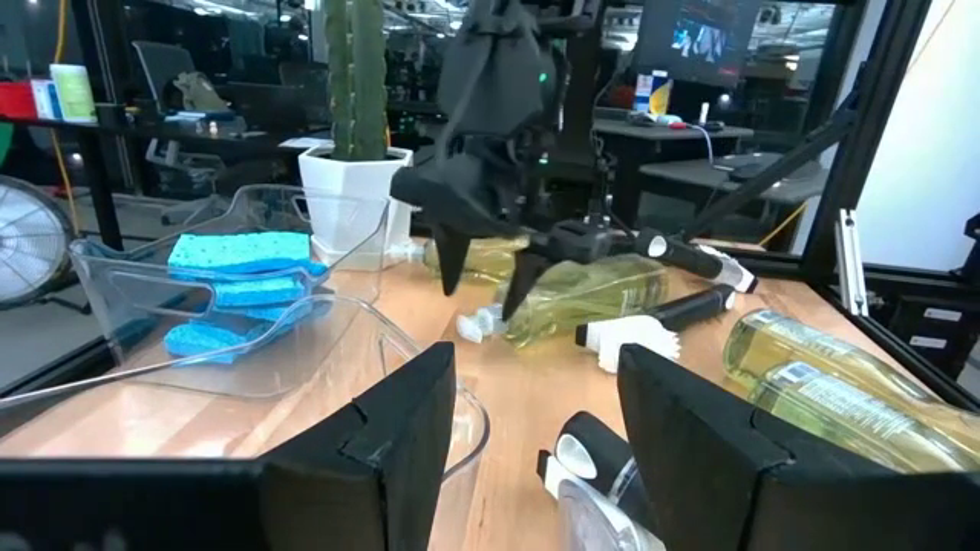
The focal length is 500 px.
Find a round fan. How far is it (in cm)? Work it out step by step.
Pixel: (35, 234)
Opposite edges: (35, 187), (35, 297)
Span in the image = 297 - 187 = 110 px
Real span ≈ 40.1 cm
Distance = focal length · real span / span in the image = 500 · 40.1 / 110 = 182.3 cm
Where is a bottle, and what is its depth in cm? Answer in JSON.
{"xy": [607, 290], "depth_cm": 51.8}
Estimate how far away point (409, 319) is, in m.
0.526
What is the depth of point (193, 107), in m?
2.438
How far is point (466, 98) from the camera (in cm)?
31.0
